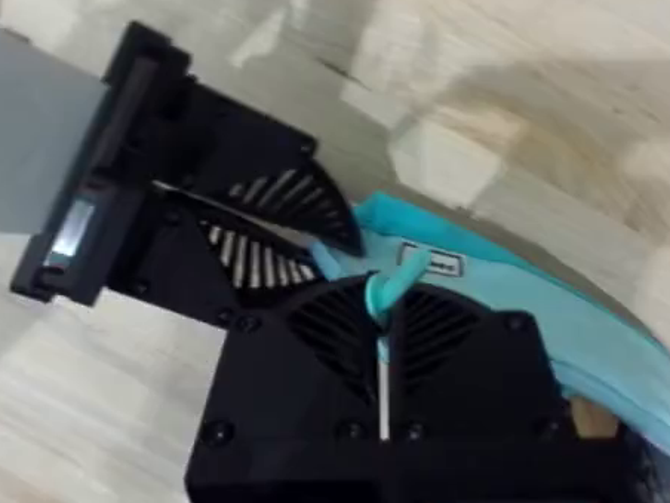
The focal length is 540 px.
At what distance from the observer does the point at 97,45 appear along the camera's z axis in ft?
1.118

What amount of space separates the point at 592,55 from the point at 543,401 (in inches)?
8.72

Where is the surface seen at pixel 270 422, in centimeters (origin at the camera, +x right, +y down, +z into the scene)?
(-1.5, 4.1, 13.3)

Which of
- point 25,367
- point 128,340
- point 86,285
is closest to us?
point 86,285

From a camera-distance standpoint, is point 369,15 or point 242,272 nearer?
point 242,272

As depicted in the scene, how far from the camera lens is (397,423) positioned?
5.19 inches

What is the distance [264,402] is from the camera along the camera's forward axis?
0.139m

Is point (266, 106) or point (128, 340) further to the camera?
point (128, 340)

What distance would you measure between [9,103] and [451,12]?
0.224 metres

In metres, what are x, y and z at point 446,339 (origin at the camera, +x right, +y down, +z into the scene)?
(0.033, 0.026, 0.159)

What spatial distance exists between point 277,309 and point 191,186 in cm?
6.6

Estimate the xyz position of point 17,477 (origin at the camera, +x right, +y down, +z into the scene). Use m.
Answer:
(-0.243, 0.173, 0.440)

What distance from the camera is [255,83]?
0.324 m

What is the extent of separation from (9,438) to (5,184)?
34.7cm

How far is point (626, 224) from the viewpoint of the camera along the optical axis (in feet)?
0.964

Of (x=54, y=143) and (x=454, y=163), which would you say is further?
(x=454, y=163)

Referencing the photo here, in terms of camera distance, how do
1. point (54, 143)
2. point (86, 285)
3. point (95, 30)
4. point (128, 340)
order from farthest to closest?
point (128, 340)
point (95, 30)
point (86, 285)
point (54, 143)

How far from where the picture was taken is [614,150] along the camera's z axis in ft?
0.939

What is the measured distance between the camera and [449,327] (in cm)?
16.3

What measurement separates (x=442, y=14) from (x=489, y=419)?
236 millimetres

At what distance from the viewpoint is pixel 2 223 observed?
171 mm

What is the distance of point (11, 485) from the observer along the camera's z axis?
0.444 m

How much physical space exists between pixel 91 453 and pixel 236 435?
34.4 cm
